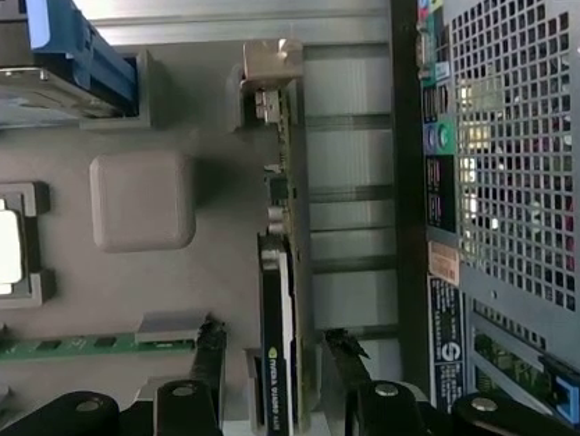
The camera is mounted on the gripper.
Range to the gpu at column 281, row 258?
around 22.8 centimeters
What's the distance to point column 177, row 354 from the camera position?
around 28.0 centimeters
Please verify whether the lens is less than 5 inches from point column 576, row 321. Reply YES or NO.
NO
